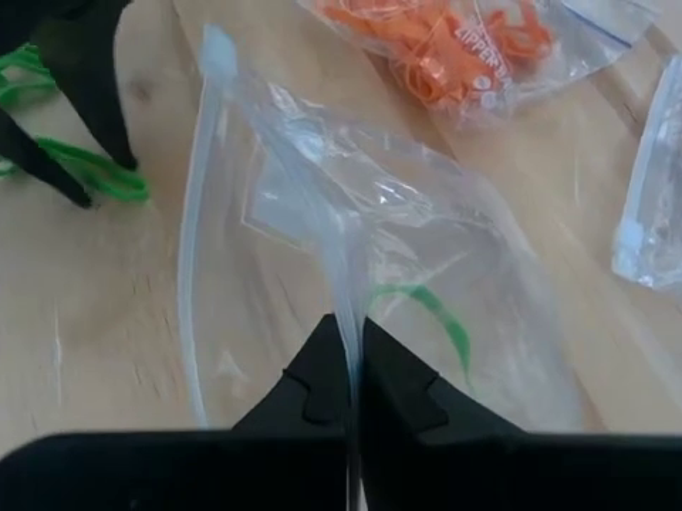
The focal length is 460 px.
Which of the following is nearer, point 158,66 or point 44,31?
point 44,31

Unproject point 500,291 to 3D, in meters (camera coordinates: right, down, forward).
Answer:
(0.069, 0.016, 0.204)

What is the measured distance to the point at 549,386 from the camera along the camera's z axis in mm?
191

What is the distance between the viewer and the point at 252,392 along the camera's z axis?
17.6 centimetres

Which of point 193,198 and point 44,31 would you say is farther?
point 193,198

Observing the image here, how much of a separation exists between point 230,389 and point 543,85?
222 mm

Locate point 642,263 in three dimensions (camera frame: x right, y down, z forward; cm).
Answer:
(12.4, 0.3, 19.8)

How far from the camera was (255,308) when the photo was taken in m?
0.189

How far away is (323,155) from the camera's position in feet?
0.721

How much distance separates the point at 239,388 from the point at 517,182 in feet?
0.526

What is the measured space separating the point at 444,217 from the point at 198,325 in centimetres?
11.8

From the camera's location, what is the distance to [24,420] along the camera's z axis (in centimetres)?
16.1

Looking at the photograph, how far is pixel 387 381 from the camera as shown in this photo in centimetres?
7.4

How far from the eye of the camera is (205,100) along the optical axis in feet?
0.742

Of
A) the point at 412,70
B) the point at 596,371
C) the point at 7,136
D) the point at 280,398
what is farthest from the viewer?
the point at 412,70

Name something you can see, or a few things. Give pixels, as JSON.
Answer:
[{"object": "clear zip bag", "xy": [340, 213]}]

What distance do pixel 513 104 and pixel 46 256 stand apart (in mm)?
237

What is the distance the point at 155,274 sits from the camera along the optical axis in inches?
7.43
